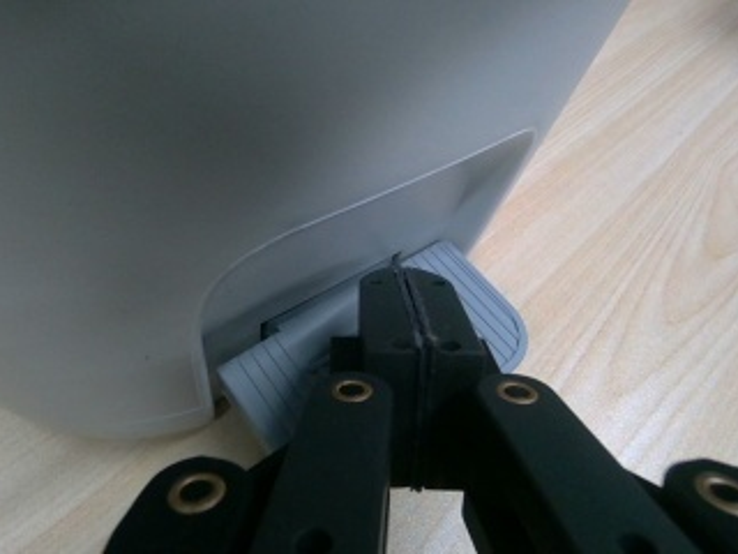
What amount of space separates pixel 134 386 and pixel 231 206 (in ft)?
0.156

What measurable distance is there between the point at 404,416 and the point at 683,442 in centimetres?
11.2

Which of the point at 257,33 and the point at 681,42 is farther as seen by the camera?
the point at 681,42

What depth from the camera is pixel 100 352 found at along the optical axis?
0.243ft

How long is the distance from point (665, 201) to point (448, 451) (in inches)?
6.97

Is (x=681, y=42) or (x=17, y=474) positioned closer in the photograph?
(x=17, y=474)

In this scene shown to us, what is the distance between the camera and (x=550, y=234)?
185mm

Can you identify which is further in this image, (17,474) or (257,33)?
(17,474)

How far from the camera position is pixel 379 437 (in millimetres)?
61

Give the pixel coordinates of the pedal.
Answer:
(480, 312)

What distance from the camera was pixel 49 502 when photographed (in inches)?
4.34

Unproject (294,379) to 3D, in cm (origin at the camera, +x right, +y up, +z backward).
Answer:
(-1.3, -1.8, -8.9)

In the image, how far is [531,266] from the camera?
0.175 metres

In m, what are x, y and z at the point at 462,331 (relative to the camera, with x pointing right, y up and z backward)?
(0.015, -0.009, -0.080)

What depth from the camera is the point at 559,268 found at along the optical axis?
17.6 cm

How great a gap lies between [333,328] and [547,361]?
8.5 cm

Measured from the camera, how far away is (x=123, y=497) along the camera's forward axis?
0.372ft

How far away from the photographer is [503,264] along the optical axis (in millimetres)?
173
